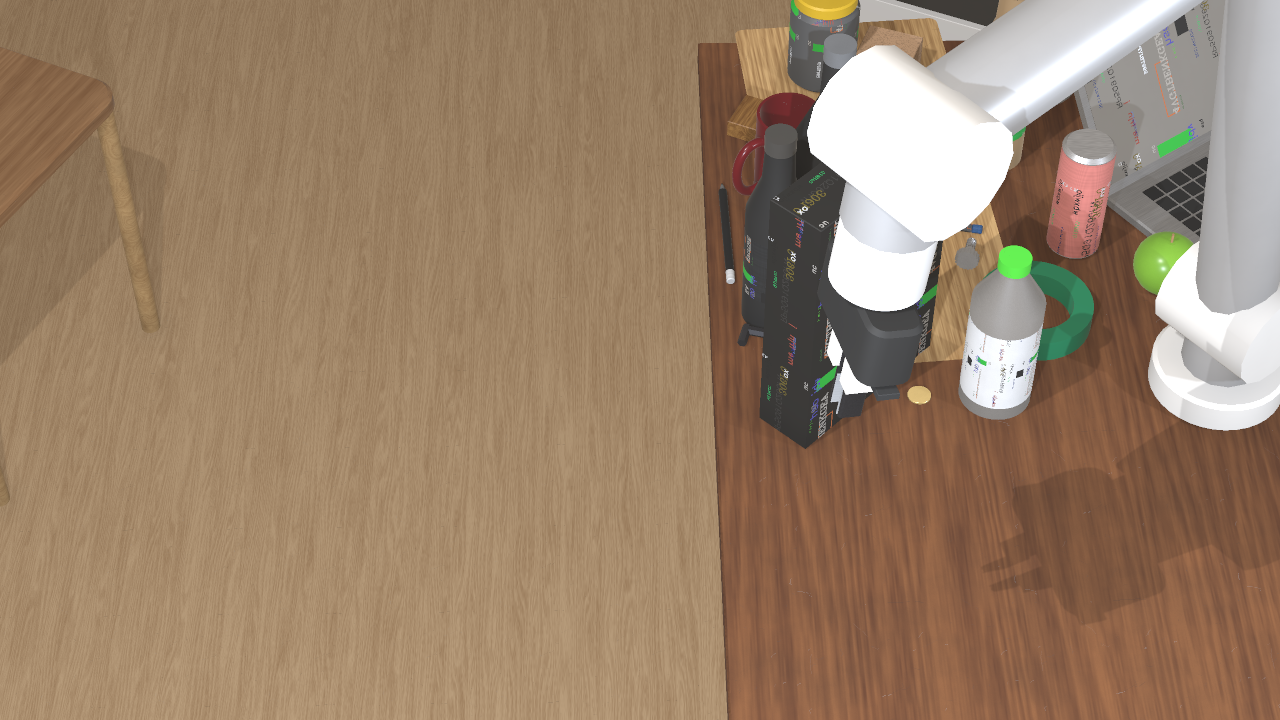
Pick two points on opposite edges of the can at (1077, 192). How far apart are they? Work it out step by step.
Actual size ≈ 5.1 cm
Edges: (1055, 189), (1107, 198)
Size in the image = √((1107 - 1055)² + (198 - 189)²) = 53 px
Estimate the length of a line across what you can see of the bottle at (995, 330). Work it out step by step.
Actual size ≈ 6.7 cm
Edges: (967, 326), (1040, 338)
Size in the image = √((1040 - 967)² + (338 - 326)²) = 74 px
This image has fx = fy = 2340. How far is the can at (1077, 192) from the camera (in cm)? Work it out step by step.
Depth = focal length · actual size / size in the image = 2340 · 5.1 / 53 = 225.2 cm
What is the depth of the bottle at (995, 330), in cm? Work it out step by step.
Depth = focal length · actual size / size in the image = 2340 · 6.7 / 74 = 211.9 cm
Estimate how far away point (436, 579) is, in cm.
322.6
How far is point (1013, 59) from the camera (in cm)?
162.6
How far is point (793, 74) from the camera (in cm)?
253.8
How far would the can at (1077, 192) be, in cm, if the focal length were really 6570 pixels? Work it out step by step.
Depth = focal length · actual size / size in the image = 6570 · 5.1 / 53 = 632.2 cm
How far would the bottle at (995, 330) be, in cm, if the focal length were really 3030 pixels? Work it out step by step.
Depth = focal length · actual size / size in the image = 3030 · 6.7 / 74 = 274.3 cm
